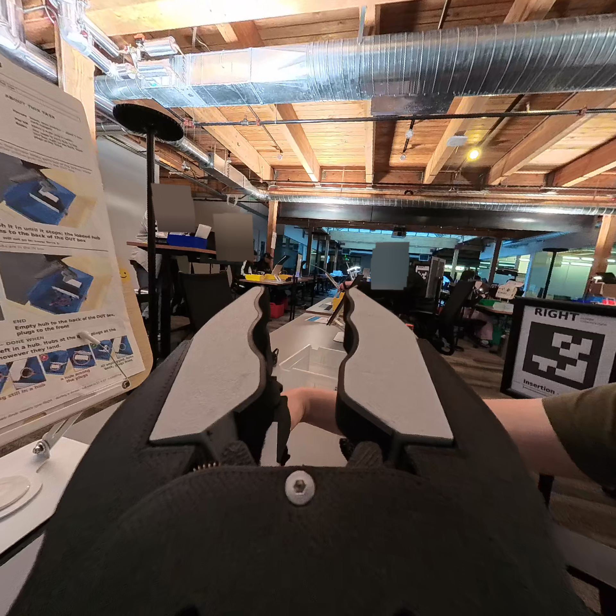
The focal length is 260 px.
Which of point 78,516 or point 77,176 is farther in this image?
point 77,176

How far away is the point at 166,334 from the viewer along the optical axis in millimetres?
2602

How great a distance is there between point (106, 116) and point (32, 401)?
153.88 inches

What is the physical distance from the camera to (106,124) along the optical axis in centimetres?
305.5

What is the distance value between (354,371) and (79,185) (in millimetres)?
501

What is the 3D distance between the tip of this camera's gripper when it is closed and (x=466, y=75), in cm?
279.3

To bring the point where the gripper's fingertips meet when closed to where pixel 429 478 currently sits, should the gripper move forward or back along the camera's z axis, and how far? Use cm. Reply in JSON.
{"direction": "back", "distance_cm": 8.9}

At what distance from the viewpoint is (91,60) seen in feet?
6.993

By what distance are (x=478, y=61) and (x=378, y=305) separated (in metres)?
2.781

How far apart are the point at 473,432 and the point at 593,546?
0.744 meters

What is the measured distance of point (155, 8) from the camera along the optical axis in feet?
6.530

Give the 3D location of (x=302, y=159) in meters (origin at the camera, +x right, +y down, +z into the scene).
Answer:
(-0.114, -2.848, 4.960)

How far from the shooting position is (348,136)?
182.61 inches

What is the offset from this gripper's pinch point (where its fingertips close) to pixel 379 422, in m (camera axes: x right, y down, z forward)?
(0.018, 0.038, -0.078)

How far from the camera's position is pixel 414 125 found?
4114mm

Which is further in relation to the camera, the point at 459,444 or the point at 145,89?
the point at 145,89

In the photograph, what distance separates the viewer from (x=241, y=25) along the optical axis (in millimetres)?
2388

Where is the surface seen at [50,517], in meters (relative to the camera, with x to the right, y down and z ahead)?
(-0.315, 0.256, 0.316)

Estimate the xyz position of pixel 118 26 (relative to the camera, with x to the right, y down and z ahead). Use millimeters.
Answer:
(-1592, -2365, 2168)

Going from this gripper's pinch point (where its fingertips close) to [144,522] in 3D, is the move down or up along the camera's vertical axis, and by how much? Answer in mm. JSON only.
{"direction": "down", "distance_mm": 47}

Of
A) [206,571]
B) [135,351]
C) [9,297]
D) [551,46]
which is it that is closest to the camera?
[206,571]

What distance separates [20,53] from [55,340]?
329.1 centimetres

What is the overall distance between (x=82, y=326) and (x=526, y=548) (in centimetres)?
46.8

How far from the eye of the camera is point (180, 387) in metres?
0.075

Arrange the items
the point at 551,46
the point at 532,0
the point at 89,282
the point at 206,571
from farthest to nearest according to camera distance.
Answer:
1. the point at 532,0
2. the point at 551,46
3. the point at 89,282
4. the point at 206,571

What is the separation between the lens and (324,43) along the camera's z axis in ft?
6.684

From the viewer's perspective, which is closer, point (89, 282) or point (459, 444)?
point (459, 444)
